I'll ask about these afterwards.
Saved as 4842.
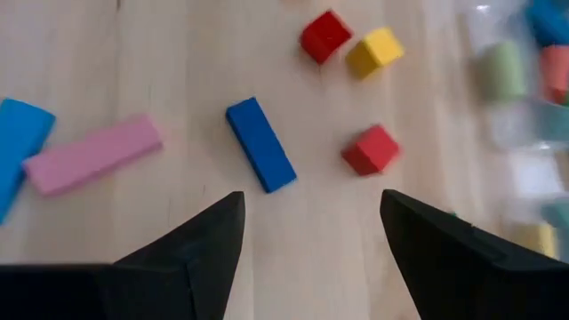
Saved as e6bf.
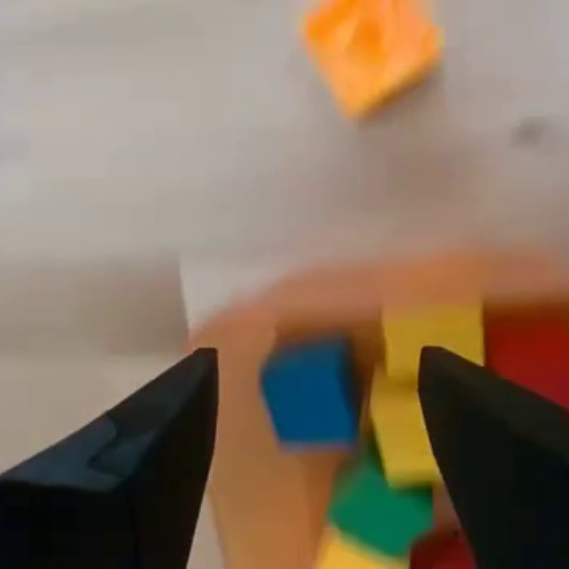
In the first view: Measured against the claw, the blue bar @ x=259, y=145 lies left.
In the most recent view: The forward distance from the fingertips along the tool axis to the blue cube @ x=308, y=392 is 2in.
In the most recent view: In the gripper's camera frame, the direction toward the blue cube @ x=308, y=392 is down.
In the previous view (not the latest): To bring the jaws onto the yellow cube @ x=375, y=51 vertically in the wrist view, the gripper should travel 2in up.
